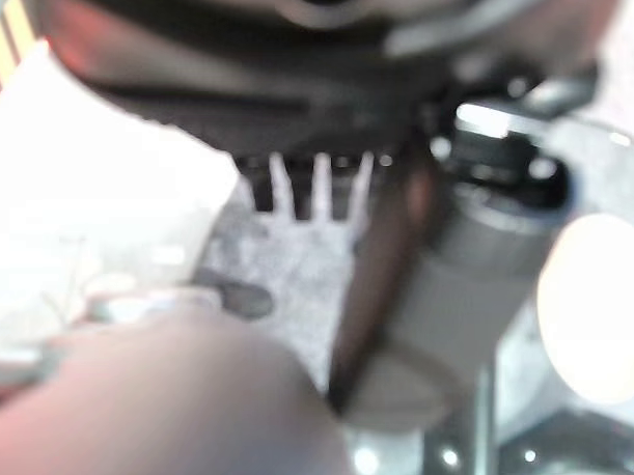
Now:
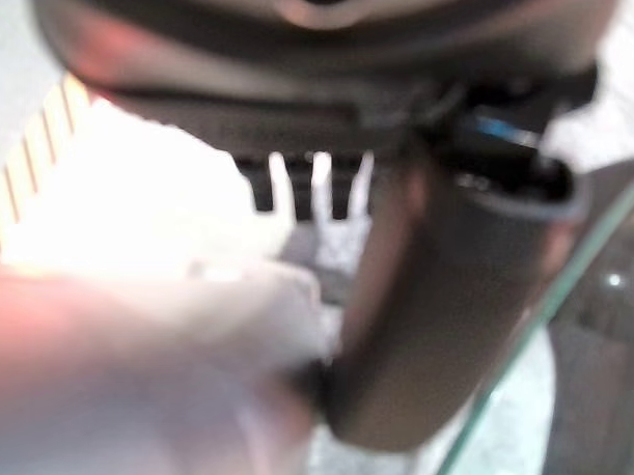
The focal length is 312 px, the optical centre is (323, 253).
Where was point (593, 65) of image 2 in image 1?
on the gripper
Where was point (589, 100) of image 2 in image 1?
on the gripper
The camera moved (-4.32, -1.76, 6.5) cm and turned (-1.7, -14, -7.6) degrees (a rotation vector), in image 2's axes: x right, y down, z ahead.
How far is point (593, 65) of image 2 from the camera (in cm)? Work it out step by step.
In image 1: it moves with the camera, so can't triangulate
Estimated depth ≈ 4.7 cm
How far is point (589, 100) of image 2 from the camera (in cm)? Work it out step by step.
In image 1: it moves with the camera, so can't triangulate
Estimated depth ≈ 5.0 cm
